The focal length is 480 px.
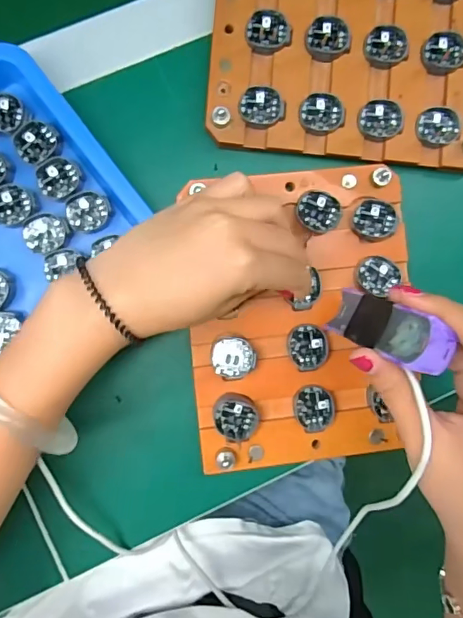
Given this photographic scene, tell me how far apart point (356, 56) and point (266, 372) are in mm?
219

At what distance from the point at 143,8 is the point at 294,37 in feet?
0.350

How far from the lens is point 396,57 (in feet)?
1.010

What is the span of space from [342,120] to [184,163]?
109 millimetres

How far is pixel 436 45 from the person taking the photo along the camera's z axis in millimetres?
309

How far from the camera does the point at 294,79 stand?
0.310 metres

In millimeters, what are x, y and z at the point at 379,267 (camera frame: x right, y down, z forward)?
(97, -28, 313)

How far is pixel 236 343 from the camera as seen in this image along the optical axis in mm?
312

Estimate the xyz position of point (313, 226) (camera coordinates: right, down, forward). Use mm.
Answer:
(54, -54, 312)

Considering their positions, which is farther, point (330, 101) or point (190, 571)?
point (190, 571)

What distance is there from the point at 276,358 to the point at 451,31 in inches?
9.78

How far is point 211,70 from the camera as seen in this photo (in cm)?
30.8

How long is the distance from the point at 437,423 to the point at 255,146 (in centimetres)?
19.9

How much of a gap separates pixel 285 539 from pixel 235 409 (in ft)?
0.442

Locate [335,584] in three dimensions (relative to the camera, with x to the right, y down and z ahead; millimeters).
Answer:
(83, 218, 397)

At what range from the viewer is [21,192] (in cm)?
31.0

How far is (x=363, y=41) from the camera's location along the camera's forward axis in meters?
0.308

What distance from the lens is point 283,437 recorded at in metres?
0.321

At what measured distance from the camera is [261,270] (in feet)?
0.797

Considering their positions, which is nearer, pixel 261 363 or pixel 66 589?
pixel 261 363

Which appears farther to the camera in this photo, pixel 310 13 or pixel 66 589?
pixel 66 589
